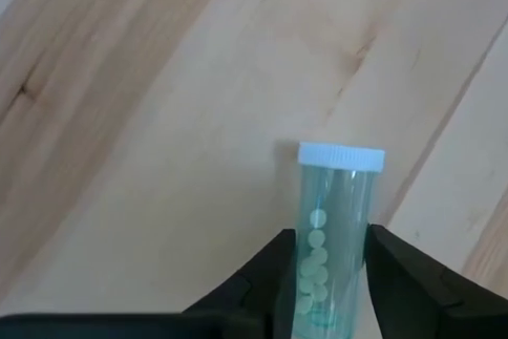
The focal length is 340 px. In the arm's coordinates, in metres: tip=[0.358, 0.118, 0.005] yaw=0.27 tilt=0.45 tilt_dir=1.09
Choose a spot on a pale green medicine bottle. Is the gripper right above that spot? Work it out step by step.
Pale green medicine bottle: at (332, 220)
Spot straight below the gripper: (329, 240)
Error right in the image ≈ 0.001 m
Error up in the image ≈ 0.006 m
Image right, in the arm's axes = (cos(yaw), sin(yaw)) = (cos(0.27), sin(0.27)) = (0.964, 0.267)
Image up, in the arm's axes = (-sin(yaw), cos(yaw)) = (-0.267, 0.964)
Move = error right × image right + error up × image up = 0.001 × (0.964, 0.267) + 0.006 × (-0.267, 0.964) = (-0.001, 0.006) m
Target = tip + move = (0.358, 0.118) + (-0.001, 0.006) = (0.357, 0.124) m
Distance to move = √((-0.001)² + 0.006²) = 0.006 m
Lined up (within 0.02 m)? 0.006 < 0.02, so yes
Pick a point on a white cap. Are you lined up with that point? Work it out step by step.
White cap: at (340, 156)
Spot straight below the gripper: (329, 240)
Error right in the image ≈ 0.001 m
Error up in the image ≈ 0.027 m
Image right, in the arm's axes = (cos(yaw), sin(yaw)) = (cos(0.27), sin(0.27)) = (0.964, 0.267)
Image up, in the arm's axes = (-sin(yaw), cos(yaw)) = (-0.267, 0.964)
Move = error right × image right + error up × image up = 0.001 × (0.964, 0.267) + 0.027 × (-0.267, 0.964) = (-0.006, 0.026) m
Target = tip + move = (0.358, 0.118) + (-0.006, 0.026) = (0.352, 0.144) m
Distance to move = √((-0.006)² + 0.026²) = 0.027 m
Lined up (within 0.02 m)? 0.027 ≥ 0.02, so no
